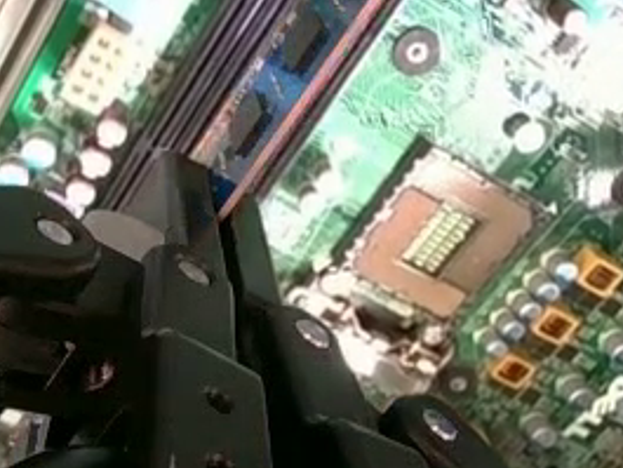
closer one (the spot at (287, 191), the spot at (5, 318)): the spot at (5, 318)
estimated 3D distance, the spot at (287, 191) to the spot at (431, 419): 0.13 m
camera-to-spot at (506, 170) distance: 0.26 m
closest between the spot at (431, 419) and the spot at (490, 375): the spot at (431, 419)
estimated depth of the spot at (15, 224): 0.10 m
